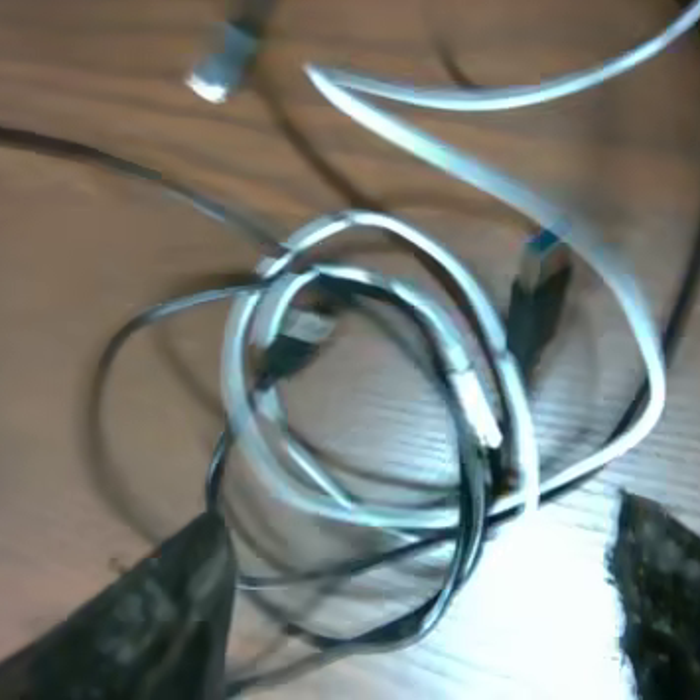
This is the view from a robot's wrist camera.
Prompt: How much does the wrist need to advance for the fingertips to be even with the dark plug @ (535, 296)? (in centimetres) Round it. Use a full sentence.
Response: The along-axis distance from the fingertips to the dark plug @ (535, 296) works out to 11cm.

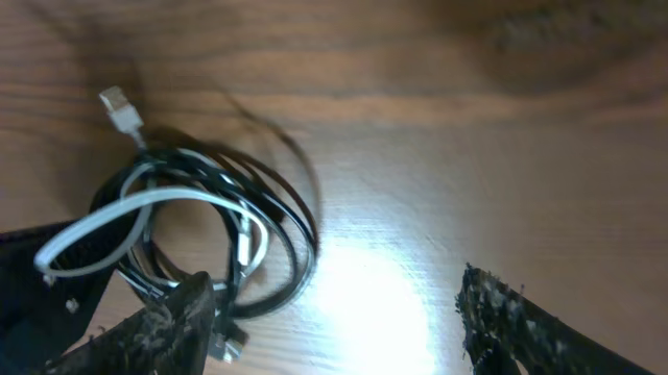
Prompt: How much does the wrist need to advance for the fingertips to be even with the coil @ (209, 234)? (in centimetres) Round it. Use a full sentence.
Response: The along-axis distance from the fingertips to the coil @ (209, 234) works out to 13cm.

